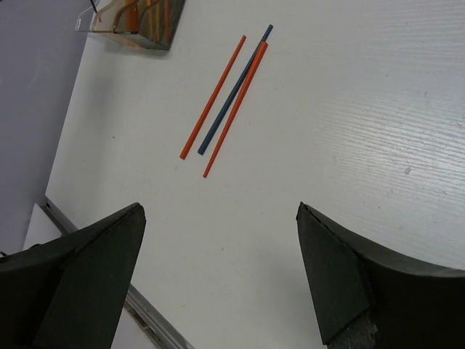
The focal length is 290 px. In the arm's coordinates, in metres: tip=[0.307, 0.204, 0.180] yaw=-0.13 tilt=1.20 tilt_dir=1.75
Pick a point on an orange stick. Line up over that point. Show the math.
Orange stick: pixel (264, 45)
Where the gripper would land: (329, 224)
Error right in the picture ≈ -0.063 m
Error up in the picture ≈ 0.219 m
Picture right, in the arm's axes = (cos(yaw), sin(yaw)) = (cos(-0.13), sin(-0.13)) = (0.992, -0.130)
Picture up, in the arm's axes = (-sin(yaw), cos(yaw)) = (0.130, 0.992)
Move = error right * picture right + error up * picture up = -0.063 * (0.992, -0.130) + 0.219 * (0.130, 0.992) = (-0.034, 0.225) m
Goal = tip + move = (0.307, 0.204) + (-0.034, 0.225) = (0.273, 0.429) m
Length of the move = sqrt((-0.034)^2 + 0.225^2) = 0.228 m
Lined up to begin with (within 0.02 m)? 0.228 >= 0.02, so no
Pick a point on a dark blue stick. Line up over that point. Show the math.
Dark blue stick: pixel (215, 125)
Where the gripper would land: (329, 224)
Error right in the picture ≈ -0.144 m
Error up in the picture ≈ 0.135 m
Picture right, in the arm's axes = (cos(yaw), sin(yaw)) = (cos(-0.13), sin(-0.13)) = (0.992, -0.130)
Picture up, in the arm's axes = (-sin(yaw), cos(yaw)) = (0.130, 0.992)
Move = error right * picture right + error up * picture up = -0.144 * (0.992, -0.130) + 0.135 * (0.130, 0.992) = (-0.125, 0.153) m
Goal = tip + move = (0.307, 0.204) + (-0.125, 0.153) = (0.182, 0.357) m
Length of the move = sqrt((-0.125)^2 + 0.153^2) = 0.198 m
Lined up to begin with (within 0.02 m)? 0.198 >= 0.02, so no
